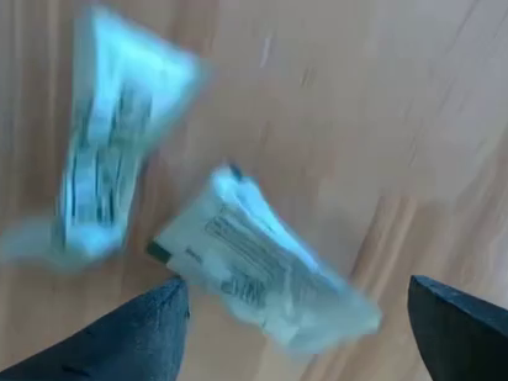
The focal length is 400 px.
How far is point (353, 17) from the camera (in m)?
0.09
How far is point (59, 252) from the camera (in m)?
0.10
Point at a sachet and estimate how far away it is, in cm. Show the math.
Location: (265, 276)
Edges: (236, 316), (302, 241)
Size in the image = √((302 − 236)² + (316 − 241)²) = 100 px
Physical size ≈ 2.8 cm
Depth = focal length × physical size ÷ size in the image = 400 × 2.8 ÷ 100 = 11.2 cm
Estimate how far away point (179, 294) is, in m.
0.10
